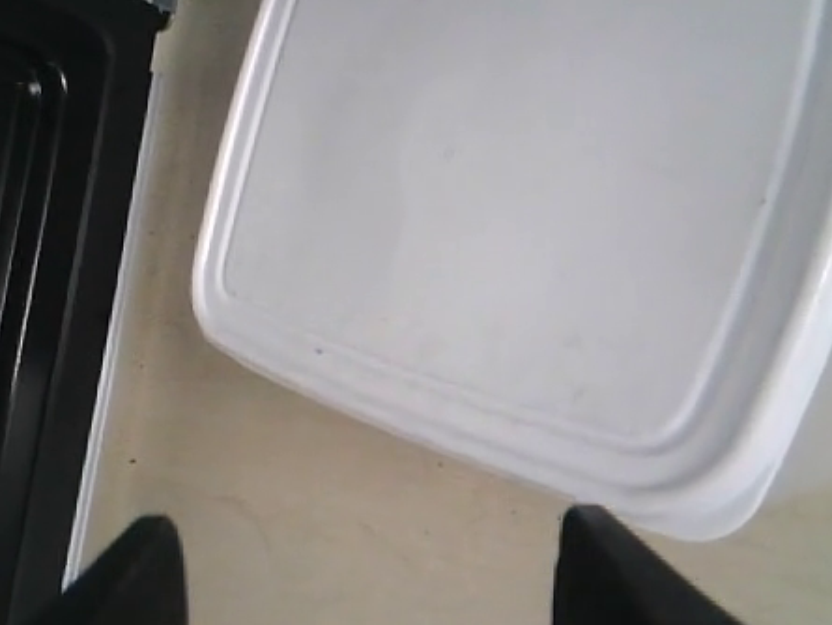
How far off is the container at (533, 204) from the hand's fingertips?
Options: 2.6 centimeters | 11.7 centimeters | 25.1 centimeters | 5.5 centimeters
11.7 centimeters
